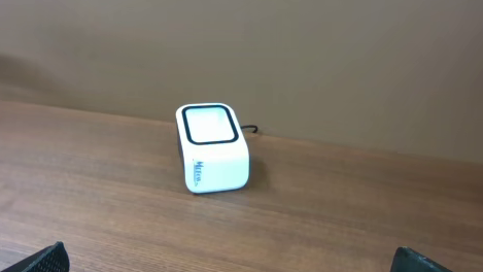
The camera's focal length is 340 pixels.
Q: Could you tell me whether the scanner at x=210, y=148 would fit into a gap 20 cm wide?
1. Yes
2. No
A: 1
Q: camera to the scanner at x=210, y=148 distance pls
1. 45 cm
2. 92 cm
A: 1
